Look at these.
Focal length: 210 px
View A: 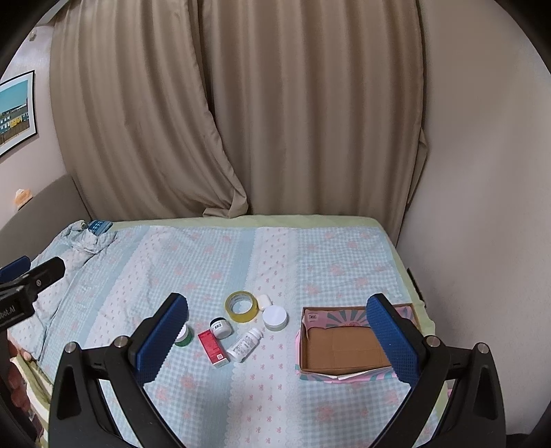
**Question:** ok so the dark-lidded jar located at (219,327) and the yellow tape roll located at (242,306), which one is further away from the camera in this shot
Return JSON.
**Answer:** {"result": "yellow tape roll"}

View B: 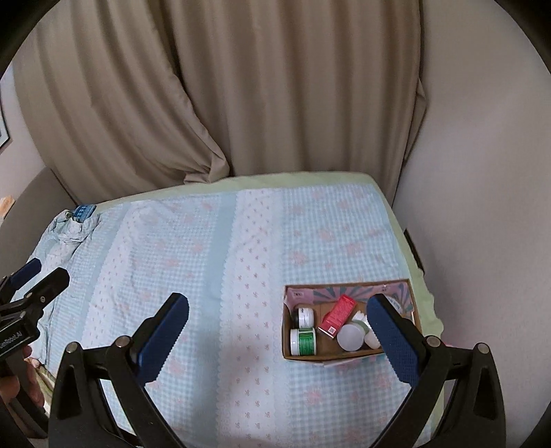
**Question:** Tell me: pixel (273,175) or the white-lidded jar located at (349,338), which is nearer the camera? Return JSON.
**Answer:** {"result": "white-lidded jar located at (349,338)"}

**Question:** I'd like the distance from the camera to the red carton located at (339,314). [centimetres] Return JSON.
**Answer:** {"result_cm": 43.4}

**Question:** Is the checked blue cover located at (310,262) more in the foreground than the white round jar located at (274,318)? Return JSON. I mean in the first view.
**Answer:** {"result": false}

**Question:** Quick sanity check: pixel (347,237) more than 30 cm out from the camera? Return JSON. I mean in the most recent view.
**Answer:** {"result": true}

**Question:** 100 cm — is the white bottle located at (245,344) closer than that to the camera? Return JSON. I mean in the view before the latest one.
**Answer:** {"result": true}

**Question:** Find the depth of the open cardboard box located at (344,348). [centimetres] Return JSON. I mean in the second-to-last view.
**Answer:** {"result_cm": 49.4}

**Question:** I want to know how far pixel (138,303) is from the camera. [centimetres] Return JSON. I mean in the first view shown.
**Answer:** {"result_cm": 62.8}

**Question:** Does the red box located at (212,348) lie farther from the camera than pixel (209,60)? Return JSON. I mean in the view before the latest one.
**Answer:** {"result": false}

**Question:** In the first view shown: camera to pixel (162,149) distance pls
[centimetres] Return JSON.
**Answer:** {"result_cm": 85.5}

